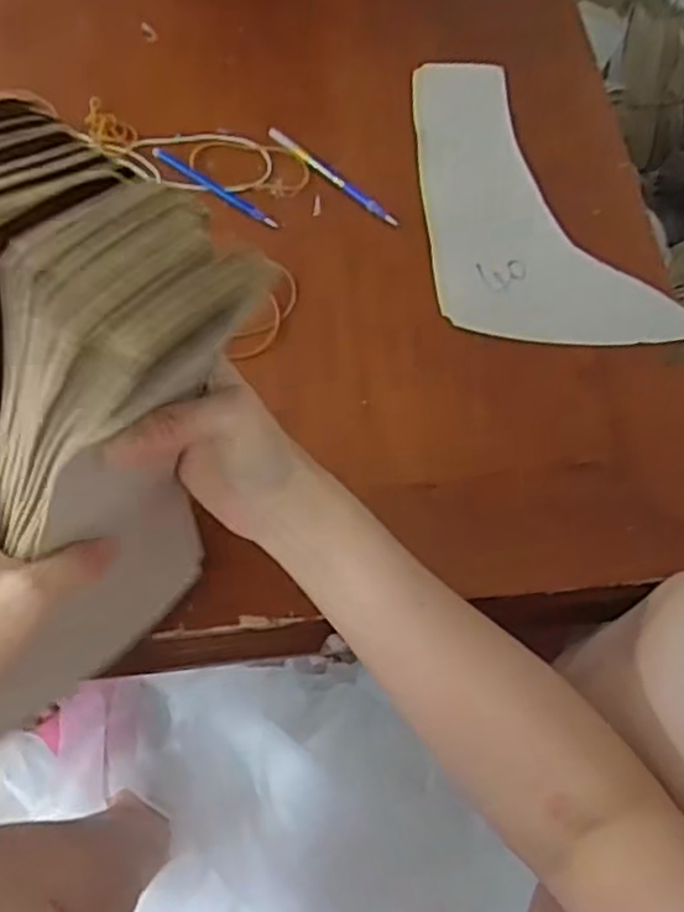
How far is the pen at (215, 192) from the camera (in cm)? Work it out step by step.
Edges: (152, 151), (277, 227)
Actual span across the view ≈ 10.5 cm
Span in the image = sqrt((277 - 152)^2 + (227 - 151)^2) = 146 px
Focal length ≈ 790 px
Depth = focal length * actual span / span in the image = 790 * 10.5 / 146 = 56.8 cm
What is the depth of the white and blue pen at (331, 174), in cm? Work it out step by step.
Edges: (269, 129), (398, 226)
Actual span across the view ≈ 11.5 cm
Span in the image = sqrt((398 - 269)^2 + (226 - 129)^2) = 161 px
Depth = focal length * actual span / span in the image = 790 * 11.5 / 161 = 56.4 cm
